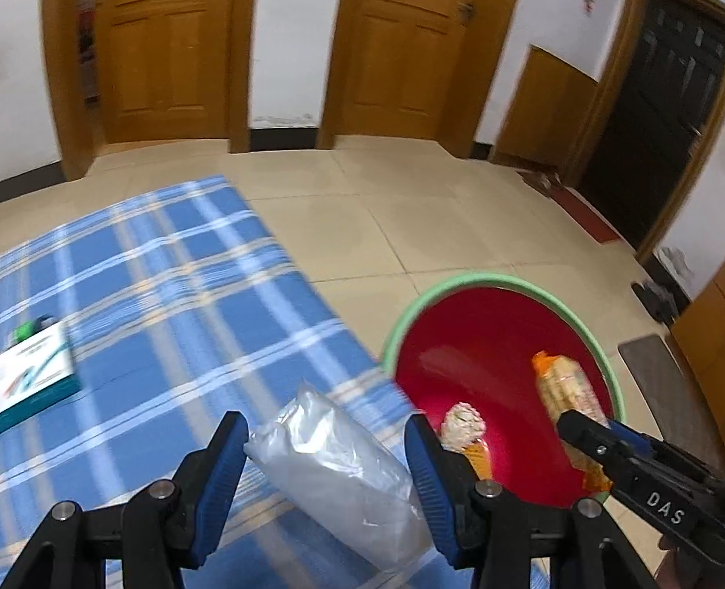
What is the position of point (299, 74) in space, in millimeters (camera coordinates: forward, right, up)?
(1432, -269, 1047)

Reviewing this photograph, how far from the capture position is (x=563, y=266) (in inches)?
58.22

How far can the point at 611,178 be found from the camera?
6.788 feet

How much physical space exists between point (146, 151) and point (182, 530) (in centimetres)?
201.6

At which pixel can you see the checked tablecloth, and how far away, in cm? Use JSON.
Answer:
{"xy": [148, 305], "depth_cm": 22.5}

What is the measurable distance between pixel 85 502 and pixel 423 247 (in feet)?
4.172

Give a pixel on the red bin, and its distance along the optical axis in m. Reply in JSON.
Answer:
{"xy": [500, 346], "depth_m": 0.394}

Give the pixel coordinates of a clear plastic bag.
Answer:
(343,476)

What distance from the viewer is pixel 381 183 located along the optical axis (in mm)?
1602

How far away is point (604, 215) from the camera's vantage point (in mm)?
2188

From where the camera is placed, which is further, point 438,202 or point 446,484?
point 438,202

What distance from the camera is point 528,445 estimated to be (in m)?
0.400

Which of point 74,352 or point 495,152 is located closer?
point 74,352

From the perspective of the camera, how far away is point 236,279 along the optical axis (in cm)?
26.0

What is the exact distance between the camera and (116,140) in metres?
1.561

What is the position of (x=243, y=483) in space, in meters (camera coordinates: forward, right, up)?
(0.159, -0.061, -0.098)

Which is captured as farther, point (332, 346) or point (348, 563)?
point (332, 346)

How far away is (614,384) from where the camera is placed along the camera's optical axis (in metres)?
0.274

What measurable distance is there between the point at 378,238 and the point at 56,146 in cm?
161.5

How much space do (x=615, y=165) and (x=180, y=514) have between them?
9.577 ft
